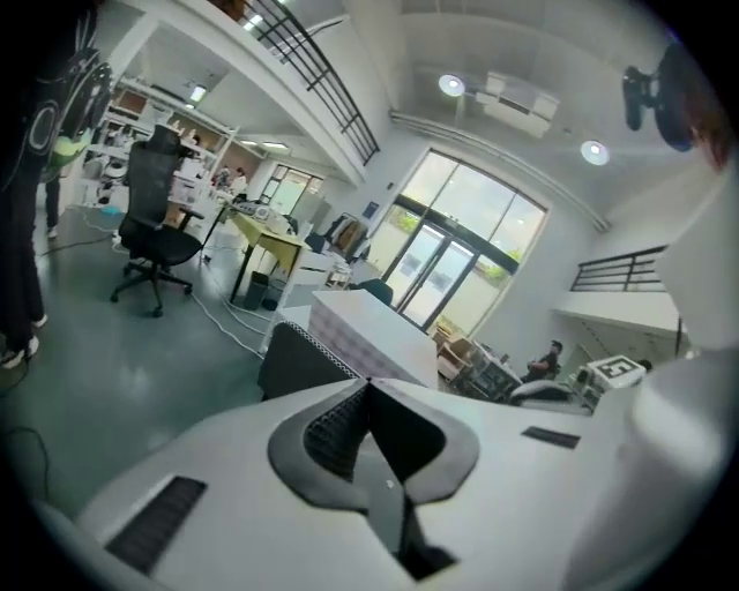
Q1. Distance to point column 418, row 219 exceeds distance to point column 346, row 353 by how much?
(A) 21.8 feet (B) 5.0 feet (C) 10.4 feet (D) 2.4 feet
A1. C

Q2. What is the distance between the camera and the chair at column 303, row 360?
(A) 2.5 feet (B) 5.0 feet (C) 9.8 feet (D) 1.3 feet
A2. D

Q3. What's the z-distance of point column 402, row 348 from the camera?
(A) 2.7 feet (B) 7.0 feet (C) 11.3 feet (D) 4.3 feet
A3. A

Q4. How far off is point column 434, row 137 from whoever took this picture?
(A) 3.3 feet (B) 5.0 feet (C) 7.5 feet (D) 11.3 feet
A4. D

